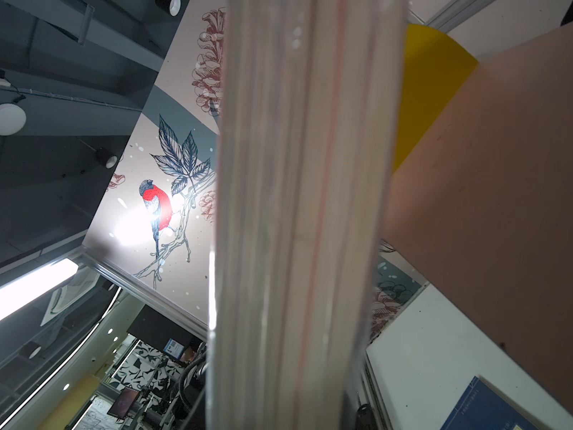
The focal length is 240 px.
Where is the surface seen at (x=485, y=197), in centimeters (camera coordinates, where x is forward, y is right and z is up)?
(16.9, 13.2, 1.1)

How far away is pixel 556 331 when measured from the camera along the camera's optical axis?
0.338 ft

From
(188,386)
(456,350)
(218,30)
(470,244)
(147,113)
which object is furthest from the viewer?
(147,113)

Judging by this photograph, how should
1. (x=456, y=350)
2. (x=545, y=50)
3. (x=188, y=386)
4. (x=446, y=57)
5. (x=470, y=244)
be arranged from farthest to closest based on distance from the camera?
(x=456, y=350) > (x=446, y=57) > (x=545, y=50) > (x=470, y=244) > (x=188, y=386)

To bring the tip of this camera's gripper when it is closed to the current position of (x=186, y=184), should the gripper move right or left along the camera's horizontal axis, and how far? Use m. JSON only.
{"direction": "left", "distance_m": 0.301}

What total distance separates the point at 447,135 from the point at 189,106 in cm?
63.3

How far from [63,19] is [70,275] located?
1.954m

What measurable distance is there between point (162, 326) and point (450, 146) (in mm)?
1054

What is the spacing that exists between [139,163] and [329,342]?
807 millimetres

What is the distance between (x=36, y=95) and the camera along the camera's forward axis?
5.677ft

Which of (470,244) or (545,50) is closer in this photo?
(470,244)

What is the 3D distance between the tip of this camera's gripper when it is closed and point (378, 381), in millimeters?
726

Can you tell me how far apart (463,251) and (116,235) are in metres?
0.916

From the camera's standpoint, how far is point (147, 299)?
0.801 metres

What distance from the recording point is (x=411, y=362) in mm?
621

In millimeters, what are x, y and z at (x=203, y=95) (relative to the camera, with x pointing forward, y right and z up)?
(650, -231, 309)

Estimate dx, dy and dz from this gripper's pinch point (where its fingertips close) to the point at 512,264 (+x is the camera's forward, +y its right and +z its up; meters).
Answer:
(0.036, 0.122, 0.025)

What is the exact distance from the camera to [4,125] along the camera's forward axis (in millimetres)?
1602

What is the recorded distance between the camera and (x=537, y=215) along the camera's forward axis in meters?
0.135

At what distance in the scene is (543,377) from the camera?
0.099 metres

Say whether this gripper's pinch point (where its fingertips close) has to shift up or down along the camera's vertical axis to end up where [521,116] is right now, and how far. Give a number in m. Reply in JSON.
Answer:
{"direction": "up", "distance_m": 0.114}

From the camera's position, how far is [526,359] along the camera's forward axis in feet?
0.346

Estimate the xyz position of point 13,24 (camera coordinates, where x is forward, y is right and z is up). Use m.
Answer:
(1.836, -2.244, 1.462)

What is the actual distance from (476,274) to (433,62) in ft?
0.756

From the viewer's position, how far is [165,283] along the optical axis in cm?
81.7

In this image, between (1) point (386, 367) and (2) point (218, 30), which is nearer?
(2) point (218, 30)
